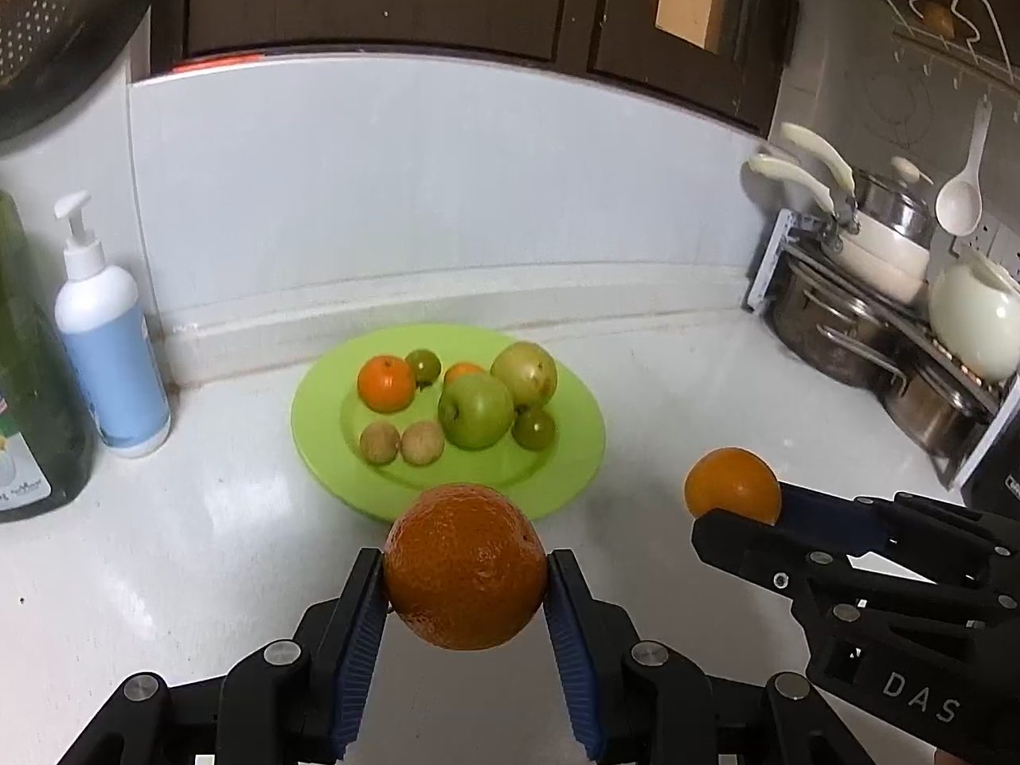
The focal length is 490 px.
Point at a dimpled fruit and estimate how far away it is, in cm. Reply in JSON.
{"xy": [465, 564], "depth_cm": 9.8}
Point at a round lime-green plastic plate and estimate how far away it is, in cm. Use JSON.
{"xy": [575, 447], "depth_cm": 33.1}
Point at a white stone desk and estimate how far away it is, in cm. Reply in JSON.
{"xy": [153, 575], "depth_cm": 23.5}
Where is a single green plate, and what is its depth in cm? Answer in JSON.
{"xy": [328, 447], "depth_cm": 30.6}
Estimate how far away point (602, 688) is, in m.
0.07
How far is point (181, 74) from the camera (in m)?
0.22
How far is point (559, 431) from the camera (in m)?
0.34
